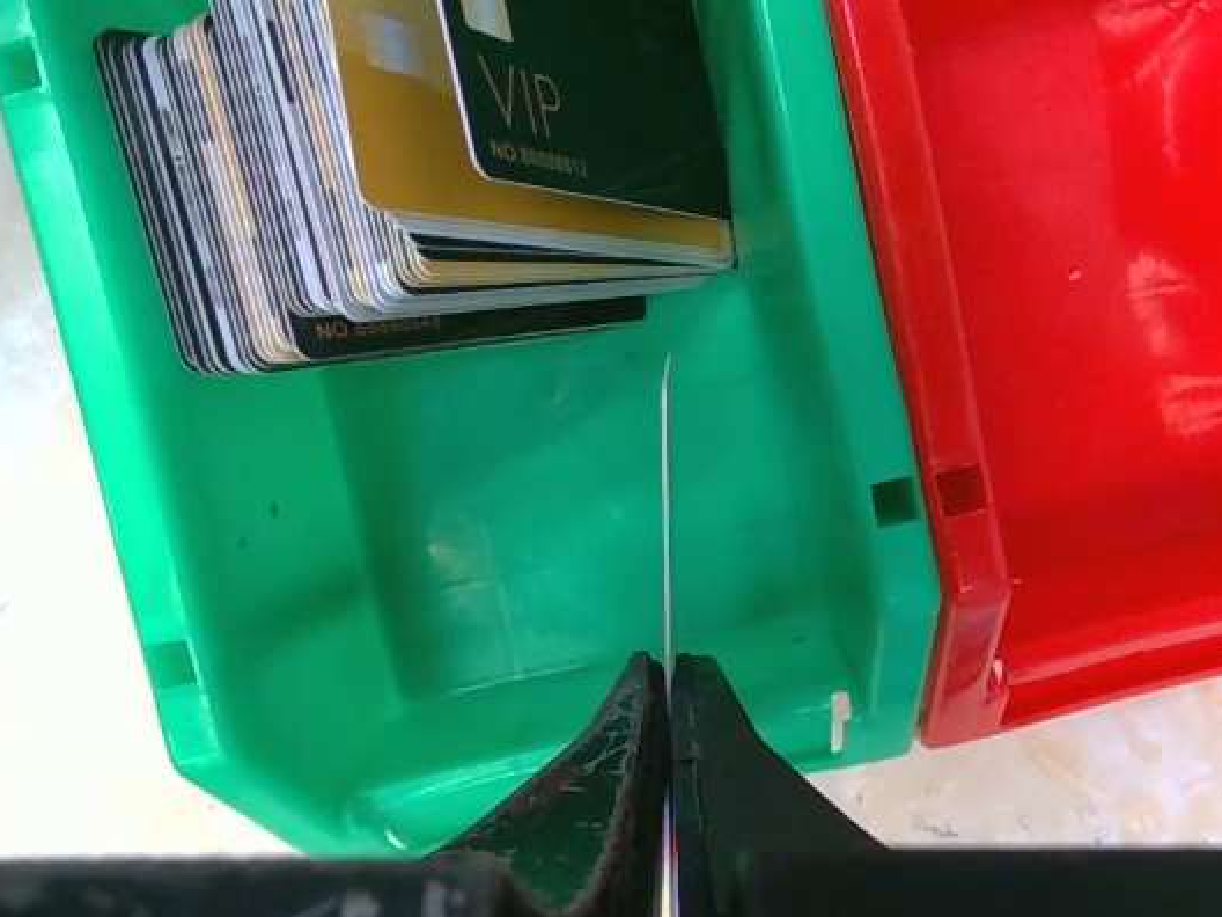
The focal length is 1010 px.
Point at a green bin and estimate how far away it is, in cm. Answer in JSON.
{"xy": [383, 512], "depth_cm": 22.0}
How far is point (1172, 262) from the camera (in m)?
0.218
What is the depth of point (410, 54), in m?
0.143
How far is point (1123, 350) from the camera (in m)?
0.220
